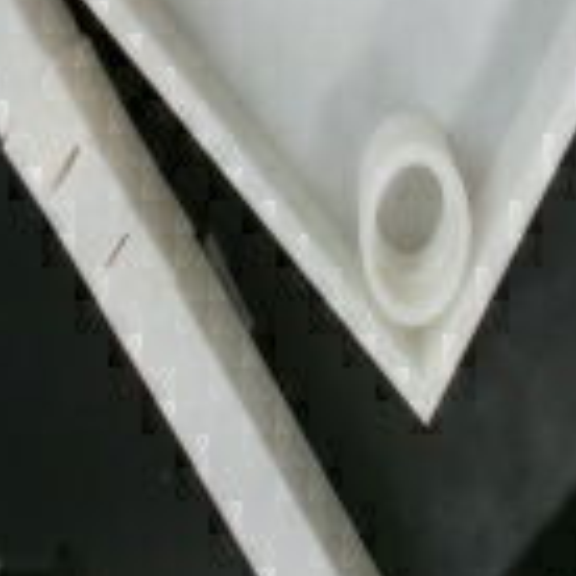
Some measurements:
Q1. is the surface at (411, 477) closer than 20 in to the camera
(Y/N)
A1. Y

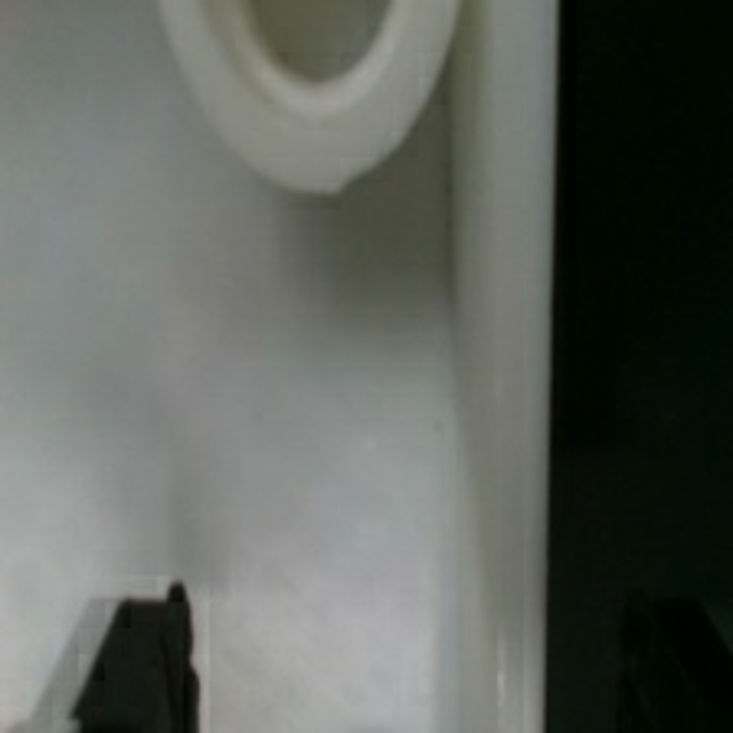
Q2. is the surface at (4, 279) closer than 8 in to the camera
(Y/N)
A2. Y

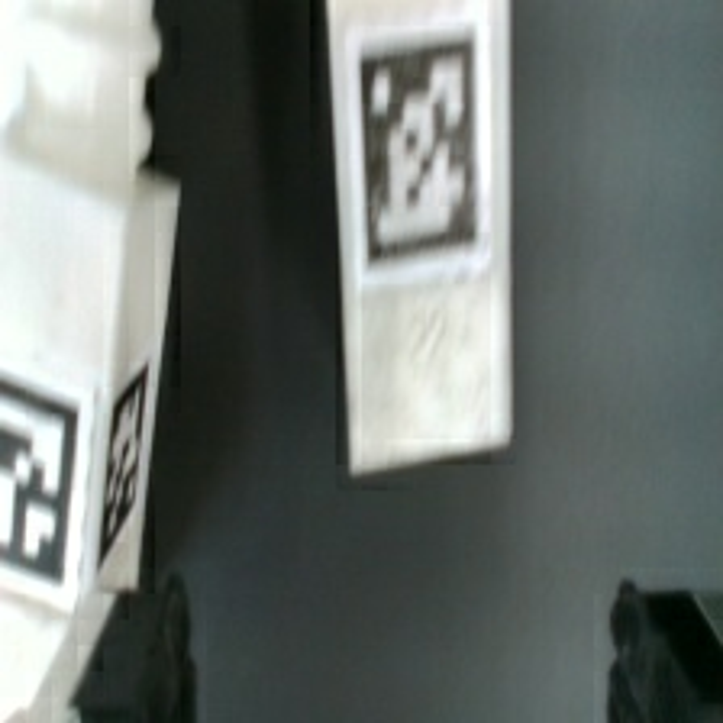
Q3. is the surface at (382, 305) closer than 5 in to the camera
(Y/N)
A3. Y

